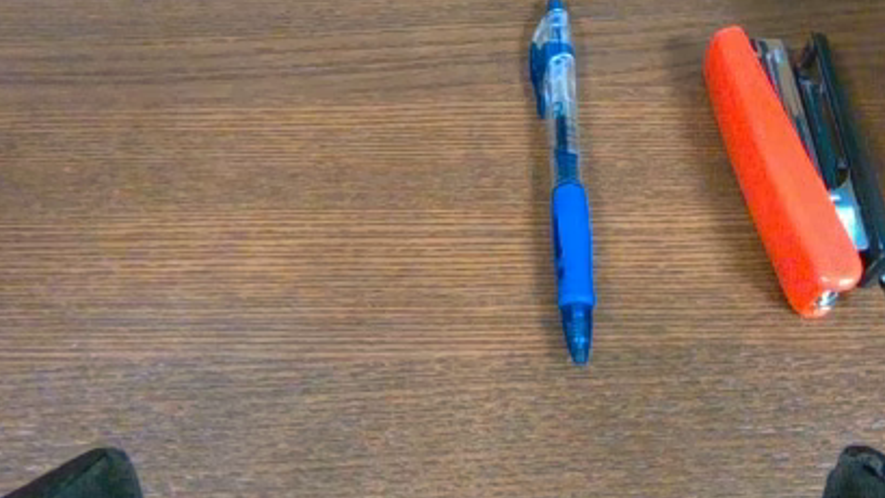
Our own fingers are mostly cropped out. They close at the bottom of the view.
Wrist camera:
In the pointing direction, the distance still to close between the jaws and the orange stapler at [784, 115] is 0.147m.
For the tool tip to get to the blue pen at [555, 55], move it 0.023m to the right, 0.019m up and 0.184m forward.
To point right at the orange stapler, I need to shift 0.094m to the right and 0.007m up.
